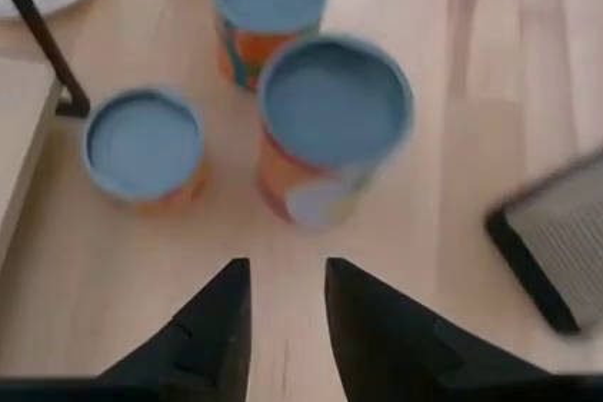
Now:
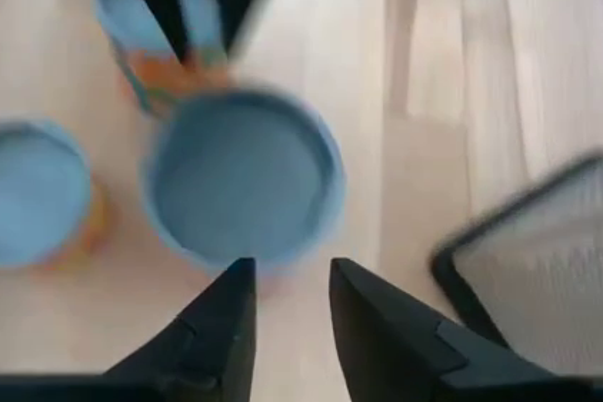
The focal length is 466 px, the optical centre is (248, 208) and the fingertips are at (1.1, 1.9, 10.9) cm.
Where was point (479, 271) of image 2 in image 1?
[529, 225]
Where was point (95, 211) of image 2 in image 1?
[202, 165]
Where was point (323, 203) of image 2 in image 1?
[393, 143]
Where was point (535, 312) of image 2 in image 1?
[580, 255]
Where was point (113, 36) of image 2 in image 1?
[228, 19]
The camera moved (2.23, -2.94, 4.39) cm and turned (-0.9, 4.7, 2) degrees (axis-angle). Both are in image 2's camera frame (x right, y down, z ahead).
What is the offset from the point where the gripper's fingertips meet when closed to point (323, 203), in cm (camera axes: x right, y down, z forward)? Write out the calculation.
Match in image 1: (393, 143)
Lens distortion: small
With the camera's turn undone = (393, 143) rotated by (0.9, -4.7, -2) degrees = (350, 133)
Disparity in y = 133 − 203 = -70 px
Pixels from centre = 133 − 208 = -75 px
Depth = (focal length × move down − pixels from centre × move ahead) / disparity = (466 × (-2.94) − (-75) × 4.39) / (-70) = (-1370.04 − (-329.25)) / (-70) = -1040.79 / (-70) = 14.9 cm
Right of the camera = (x − centre x) × depth / focal length = (323 − 248) × 14.9 / 466 = 2.4 cm
Down from the camera = (y − centre y) × depth / focal length = (203 − 208) × 14.9 / 466 = -0.2 cm
Offset = (right, down, depth) − fingertips = (2.4, -0.2, 14.9) − (1.1, 1.9, 10.9) = (1.3, -2.1, 4.0) cm
Between the fingers? no
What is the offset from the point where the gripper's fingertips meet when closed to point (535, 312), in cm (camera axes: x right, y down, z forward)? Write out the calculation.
Match in image 1: (580, 255)
Lens distortion: small
With the camera's turn undone = (580, 255) rotated by (0.9, -4.7, -2) degrees = (526, 235)
Disparity in y = 235 − 312 = -77 px
Pixels from centre = 235 − 208 = 27 px
Depth = (focal length × move down − pixels from centre × move ahead) / disparity = (466 × (-2.94) − 27 × 4.39) / (-77) = (-1370.04 − 118.53) / (-77) = -1488.57 / (-77) = 19.3 cm
Right of the camera ≈ 12.0 cm
Down from the camera ≈ 4.4 cm
Offset = (right, down, depth) − fingertips = (12.0, 4.4, 19.3) − (1.1, 1.9, 10.9) = (10.9, 2.5, 8.4) cm
Between the fingers? no
